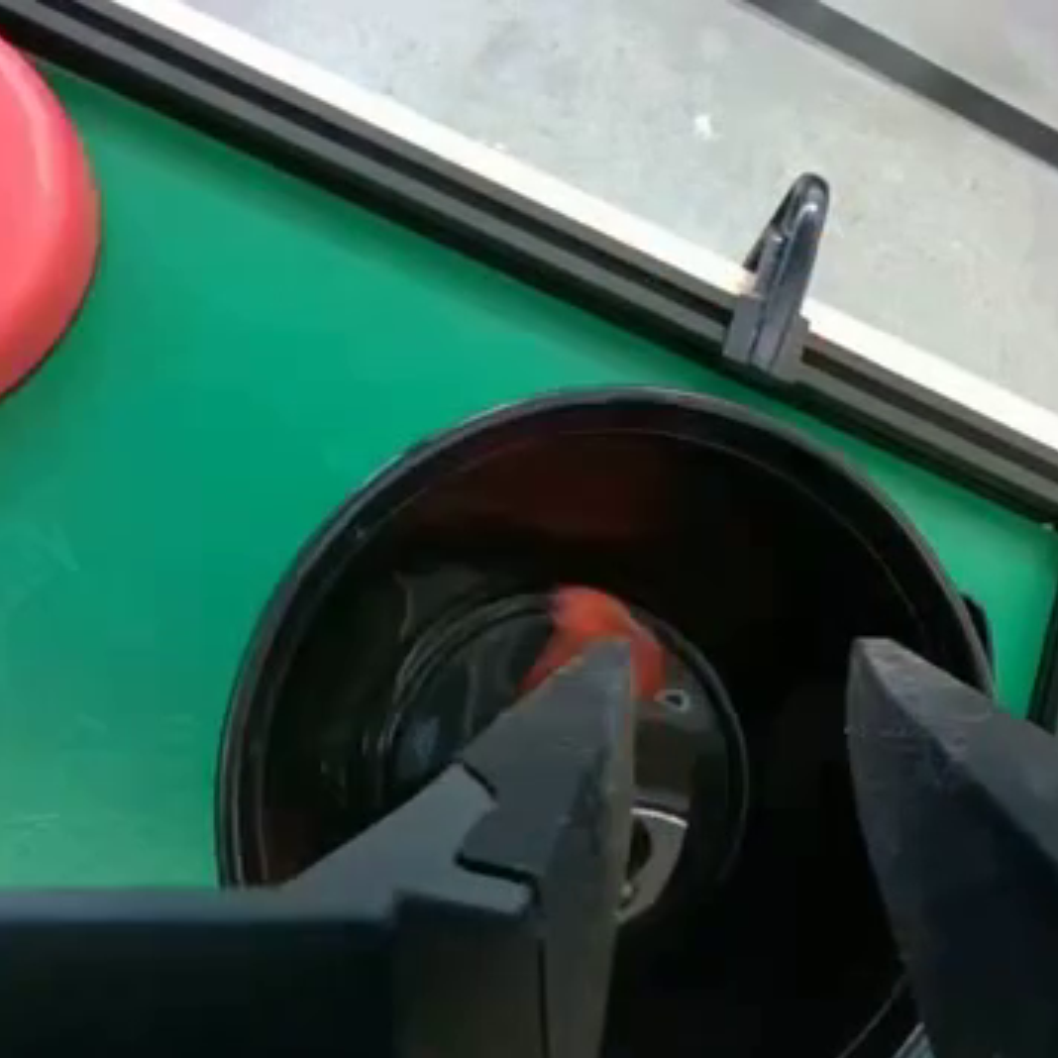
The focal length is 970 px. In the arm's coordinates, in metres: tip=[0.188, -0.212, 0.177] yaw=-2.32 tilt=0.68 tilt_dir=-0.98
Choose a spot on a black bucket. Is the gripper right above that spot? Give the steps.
Black bucket: at (649, 494)
Where the gripper would land: (590, 779)
Offset right in the picture ≈ 0.002 m
Offset up in the picture ≈ 0.058 m
Picture right, in the arm's axes = (cos(yaw), sin(yaw)) = (cos(-2.32), sin(-2.32)) = (-0.681, -0.732)
Picture up, in the arm's axes = (-sin(yaw), cos(yaw)) = (0.732, -0.681)
Move = offset right × picture right + offset up × picture up = 0.002 × (-0.681, -0.732) + 0.058 × (0.732, -0.681) = (0.041, -0.041) m
Goal = tip + move = (0.188, -0.212) + (0.041, -0.041) = (0.229, -0.253) m
Distance to move = √(0.041² + (-0.041)²) = 0.058 m
Lined up (within 0.02 m)? 0.058 ≥ 0.02, so no
